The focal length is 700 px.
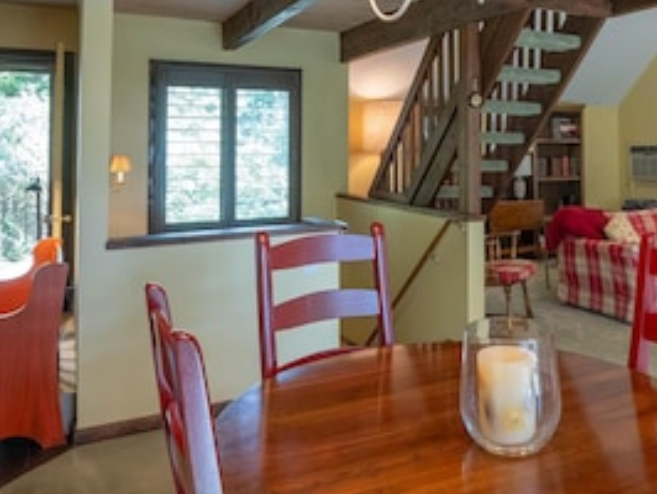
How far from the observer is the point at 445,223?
4353 mm

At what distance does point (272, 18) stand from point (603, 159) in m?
5.57

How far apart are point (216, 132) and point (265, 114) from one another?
421 mm

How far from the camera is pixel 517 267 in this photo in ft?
16.9

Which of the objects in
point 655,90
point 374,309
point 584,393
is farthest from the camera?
point 655,90

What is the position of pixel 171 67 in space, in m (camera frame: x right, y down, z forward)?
(-1.22, -1.47, 5.76)

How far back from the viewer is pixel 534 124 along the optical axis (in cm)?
554

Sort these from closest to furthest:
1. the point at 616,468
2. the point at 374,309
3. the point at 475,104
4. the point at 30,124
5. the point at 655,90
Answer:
the point at 616,468, the point at 374,309, the point at 475,104, the point at 30,124, the point at 655,90

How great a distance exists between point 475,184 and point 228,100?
8.24 ft

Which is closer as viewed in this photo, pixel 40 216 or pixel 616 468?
pixel 616 468

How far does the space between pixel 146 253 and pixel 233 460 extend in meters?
2.39

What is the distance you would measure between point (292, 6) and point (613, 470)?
3314 mm

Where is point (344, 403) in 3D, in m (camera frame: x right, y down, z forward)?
(0.05, 0.32, 1.60)

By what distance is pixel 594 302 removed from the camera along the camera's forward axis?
5605 millimetres

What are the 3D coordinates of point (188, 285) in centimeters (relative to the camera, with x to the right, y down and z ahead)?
(-66, 15, 378)

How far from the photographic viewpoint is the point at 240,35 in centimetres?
521

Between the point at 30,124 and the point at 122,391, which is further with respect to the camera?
the point at 30,124

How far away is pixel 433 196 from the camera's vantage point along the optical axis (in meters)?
5.60

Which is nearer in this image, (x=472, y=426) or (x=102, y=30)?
(x=472, y=426)

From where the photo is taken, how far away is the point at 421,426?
1.44 metres

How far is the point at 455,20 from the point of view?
410 cm

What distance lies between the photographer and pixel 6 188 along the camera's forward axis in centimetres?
559

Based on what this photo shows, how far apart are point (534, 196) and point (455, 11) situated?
4.58 meters
